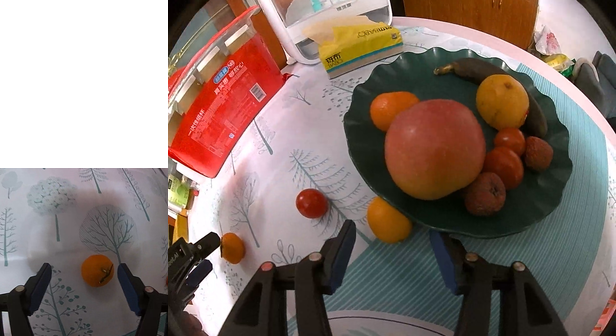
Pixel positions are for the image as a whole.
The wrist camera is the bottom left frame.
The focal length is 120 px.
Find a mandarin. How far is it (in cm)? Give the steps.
Position in the image: (97, 270)
Opposite edges: (80, 270), (114, 270)
Size in the image = 114 - 80 = 34 px
True size ≈ 3.9 cm
Distance from the camera = focal length · true size / size in the image = 120 · 3.9 / 34 = 13.8 cm
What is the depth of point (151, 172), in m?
0.271
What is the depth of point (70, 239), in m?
0.167
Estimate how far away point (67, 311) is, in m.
0.132
